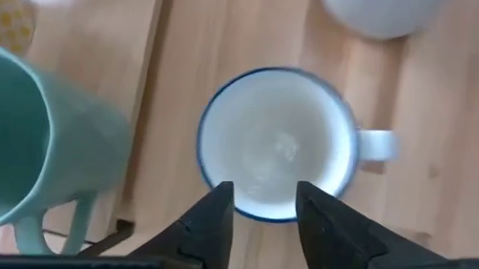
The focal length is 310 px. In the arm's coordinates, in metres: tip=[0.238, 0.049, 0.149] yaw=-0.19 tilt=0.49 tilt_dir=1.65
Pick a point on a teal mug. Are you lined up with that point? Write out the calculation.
Teal mug: at (31, 140)
Spot straight below the gripper: (275, 190)
Error right in the image ≈ -0.174 m
Error up in the image ≈ 0.034 m
Image right, in the arm's axes = (cos(yaw), sin(yaw)) = (cos(-0.19), sin(-0.19)) = (0.982, -0.189)
Image up, in the arm's axes = (-sin(yaw), cos(yaw)) = (0.189, 0.982)
Move = error right · image right + error up · image up = -0.174 · (0.982, -0.189) + 0.034 · (0.189, 0.982) = (-0.164, 0.066) m
Goal = tip + move = (0.238, 0.049) + (-0.164, 0.066) = (0.074, 0.115) m
Distance to move = √((-0.164)² + 0.066²) = 0.177 m
Lined up (within 0.02 m)? 0.177 ≥ 0.02, so no
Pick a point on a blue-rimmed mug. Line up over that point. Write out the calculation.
Blue-rimmed mug: at (281, 137)
Spot straight below the gripper: (275, 190)
Error right in the image ≈ 0.004 m
Error up in the image ≈ 0.029 m
Image right, in the arm's axes = (cos(yaw), sin(yaw)) = (cos(-0.19), sin(-0.19)) = (0.982, -0.189)
Image up, in the arm's axes = (-sin(yaw), cos(yaw)) = (0.189, 0.982)
Move = error right · image right + error up · image up = 0.004 · (0.982, -0.189) + 0.029 · (0.189, 0.982) = (0.009, 0.028) m
Goal = tip + move = (0.238, 0.049) + (0.009, 0.028) = (0.247, 0.077) m
Distance to move = √(0.009² + 0.028²) = 0.029 m
Lined up to begin with (within 0.02 m)? 0.029 ≥ 0.02, so no
